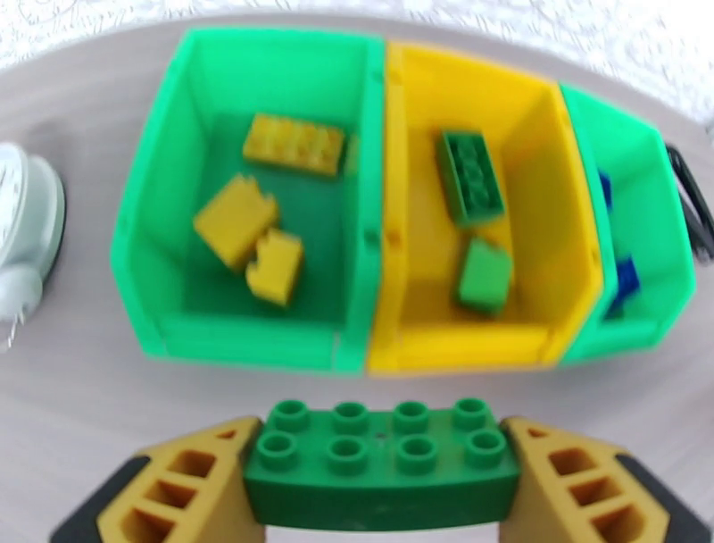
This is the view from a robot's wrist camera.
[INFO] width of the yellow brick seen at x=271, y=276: 1 inch
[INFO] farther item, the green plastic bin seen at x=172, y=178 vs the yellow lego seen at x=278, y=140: The yellow lego
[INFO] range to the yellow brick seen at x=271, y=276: 7 inches
